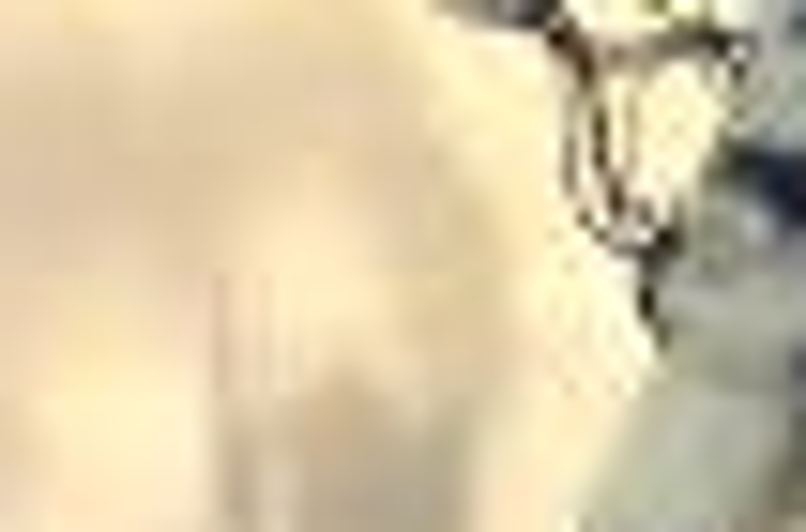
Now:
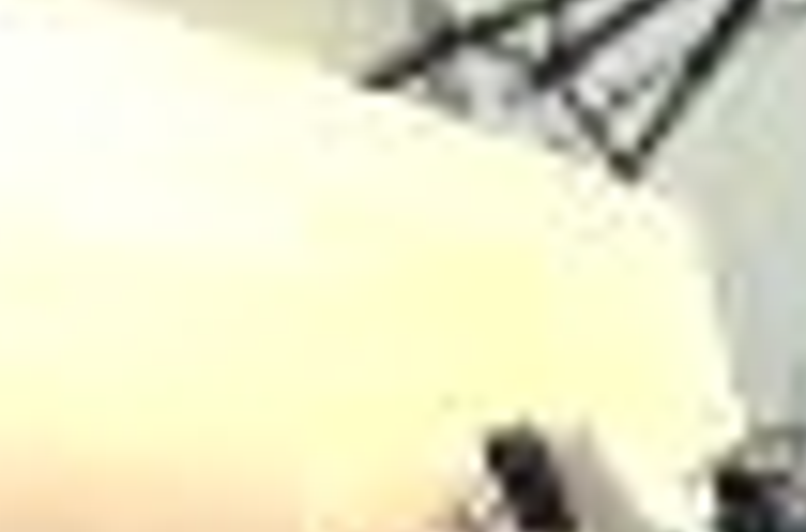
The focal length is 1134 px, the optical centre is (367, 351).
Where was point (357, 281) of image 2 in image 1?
out of view
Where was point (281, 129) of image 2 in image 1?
out of view
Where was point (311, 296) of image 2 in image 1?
out of view
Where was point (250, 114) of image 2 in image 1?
out of view
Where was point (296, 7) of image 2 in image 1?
out of view
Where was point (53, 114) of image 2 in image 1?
out of view
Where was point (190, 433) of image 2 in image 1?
out of view
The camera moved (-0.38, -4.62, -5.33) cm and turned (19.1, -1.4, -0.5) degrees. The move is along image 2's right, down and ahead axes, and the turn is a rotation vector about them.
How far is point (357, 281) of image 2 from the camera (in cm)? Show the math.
Same point in image 1: out of view, so can't triangulate
Estimated depth ≈ 64.2 cm
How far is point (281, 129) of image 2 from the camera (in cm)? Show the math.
Same point in image 1: out of view, so can't triangulate
Estimated depth ≈ 64.8 cm
